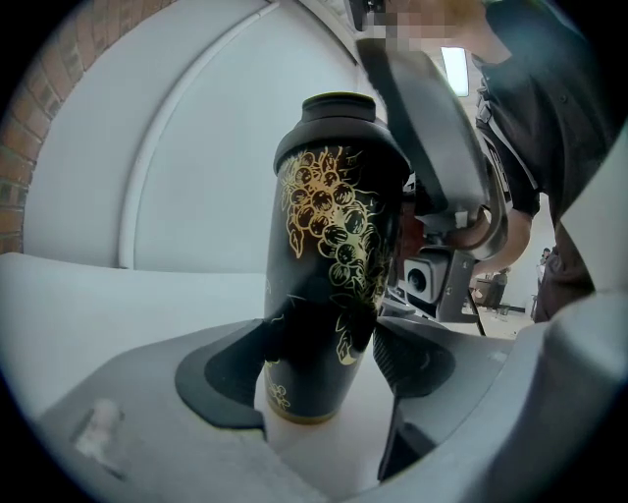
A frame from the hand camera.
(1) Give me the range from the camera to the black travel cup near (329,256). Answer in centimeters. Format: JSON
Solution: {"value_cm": 7.1}
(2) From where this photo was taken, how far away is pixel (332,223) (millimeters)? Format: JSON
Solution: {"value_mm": 70}
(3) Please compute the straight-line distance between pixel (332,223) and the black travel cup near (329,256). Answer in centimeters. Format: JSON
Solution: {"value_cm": 1.6}
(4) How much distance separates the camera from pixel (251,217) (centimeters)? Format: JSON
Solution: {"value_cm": 49.0}
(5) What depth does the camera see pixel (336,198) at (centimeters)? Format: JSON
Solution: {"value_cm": 6.9}
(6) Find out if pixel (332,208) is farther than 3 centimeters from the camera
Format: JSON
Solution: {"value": true}
